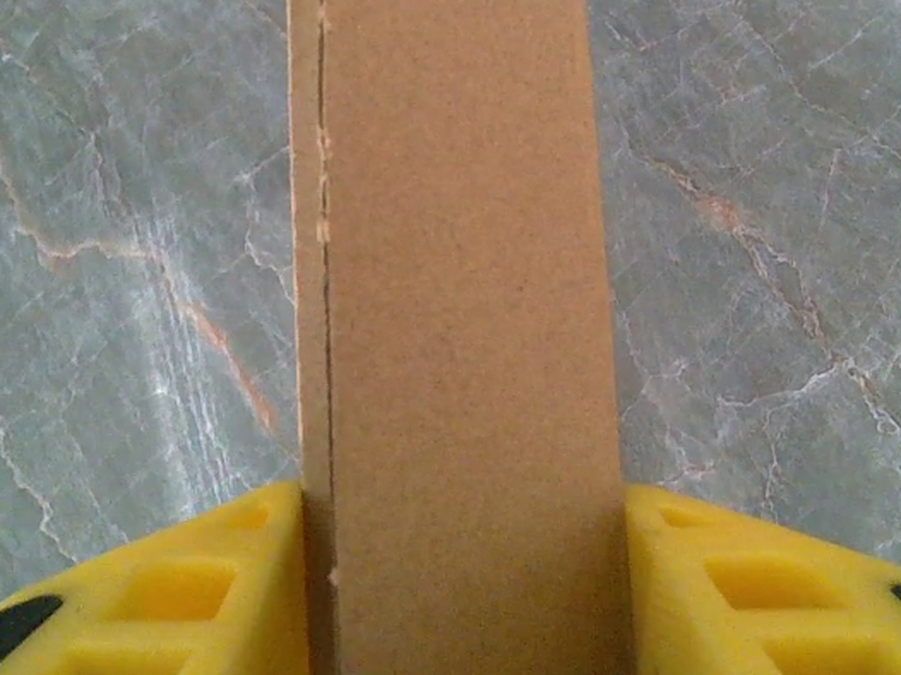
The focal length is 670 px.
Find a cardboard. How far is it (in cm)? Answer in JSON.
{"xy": [466, 495], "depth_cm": 8.3}
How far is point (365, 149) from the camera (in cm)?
8.7
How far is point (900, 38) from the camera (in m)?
0.225
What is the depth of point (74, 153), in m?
0.246
